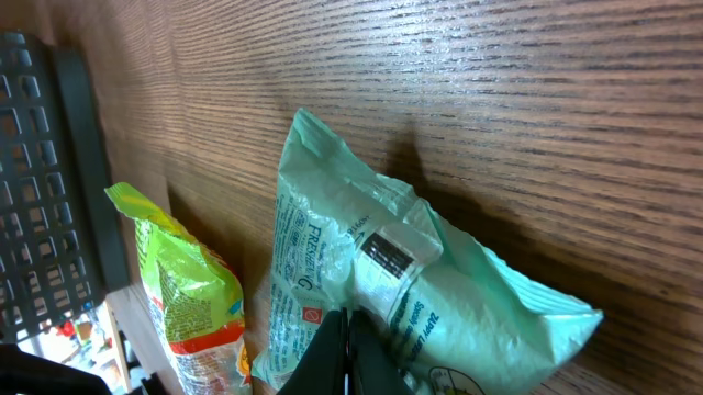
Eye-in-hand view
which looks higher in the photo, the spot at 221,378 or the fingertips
the fingertips

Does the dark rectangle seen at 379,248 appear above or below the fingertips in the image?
above

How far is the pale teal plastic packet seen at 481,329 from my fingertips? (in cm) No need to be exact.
approx. 4 cm

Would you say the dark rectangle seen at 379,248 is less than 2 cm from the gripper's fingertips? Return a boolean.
false

